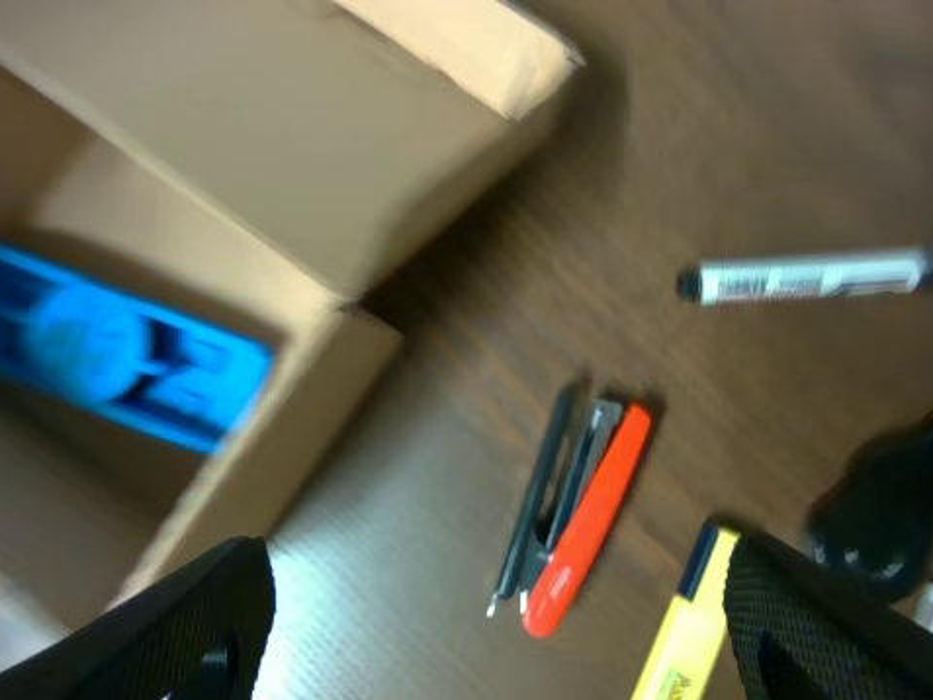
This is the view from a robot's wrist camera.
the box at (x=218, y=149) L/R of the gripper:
left
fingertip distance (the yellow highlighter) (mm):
212
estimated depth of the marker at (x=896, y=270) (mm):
271
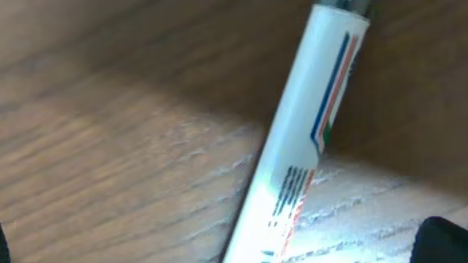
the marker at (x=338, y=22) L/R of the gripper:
right
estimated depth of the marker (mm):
109
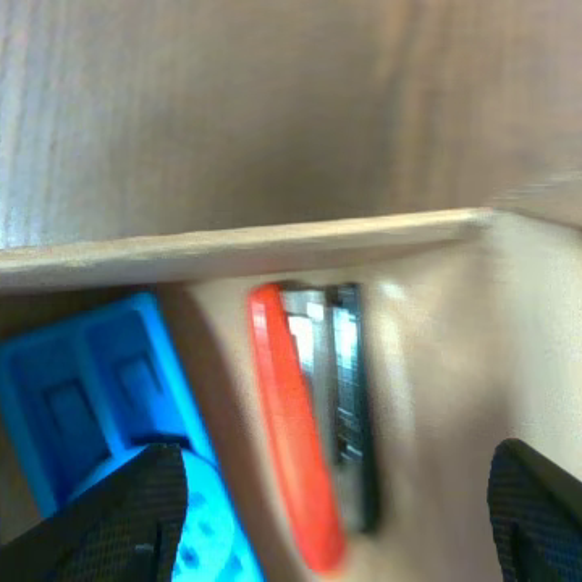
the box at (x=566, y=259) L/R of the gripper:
right
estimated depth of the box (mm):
220
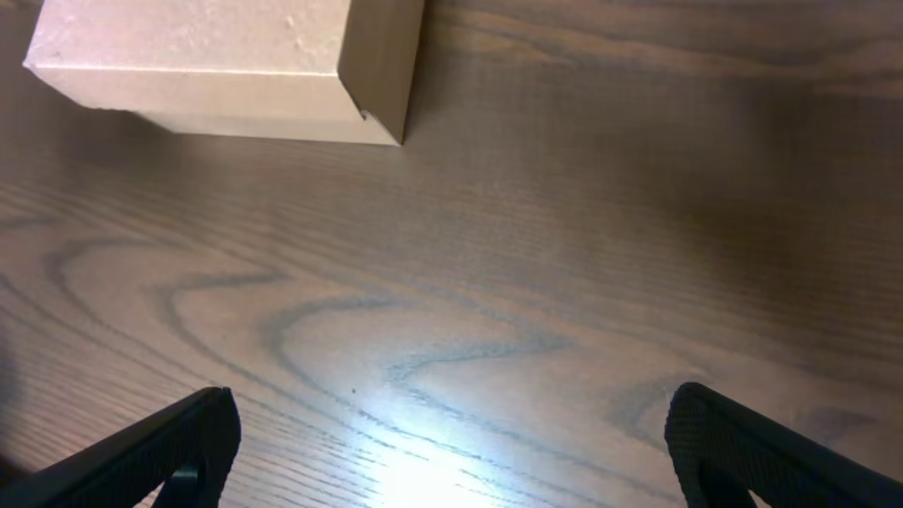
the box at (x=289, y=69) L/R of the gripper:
left
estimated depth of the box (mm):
222
